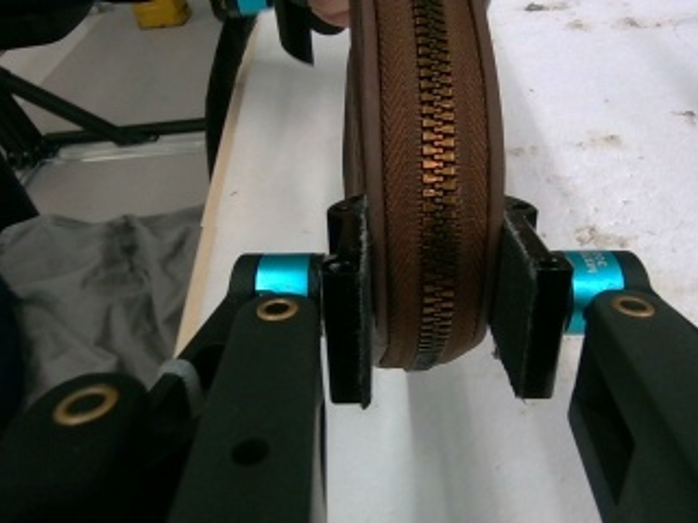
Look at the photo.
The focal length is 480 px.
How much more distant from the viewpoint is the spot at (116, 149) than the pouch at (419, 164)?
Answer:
It's 58.3 inches farther away.
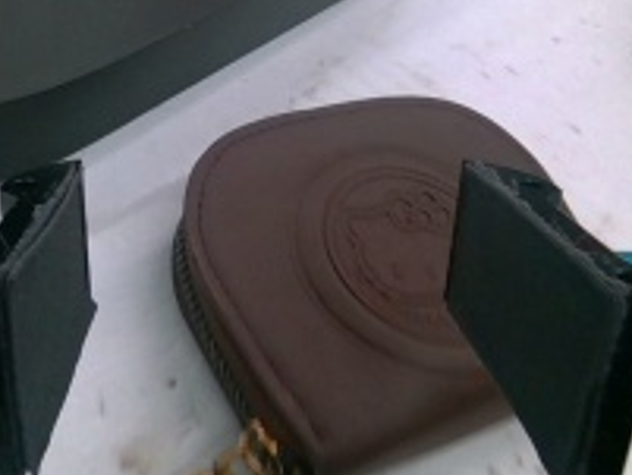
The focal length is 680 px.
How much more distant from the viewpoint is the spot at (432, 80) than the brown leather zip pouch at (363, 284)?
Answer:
It's 4.0 inches farther away.
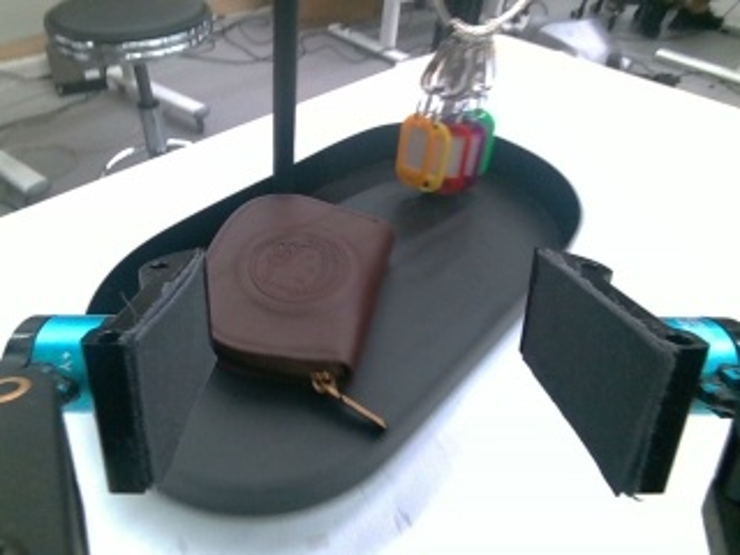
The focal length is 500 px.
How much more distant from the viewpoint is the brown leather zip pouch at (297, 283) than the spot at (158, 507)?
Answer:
It's 2.0 inches farther away.
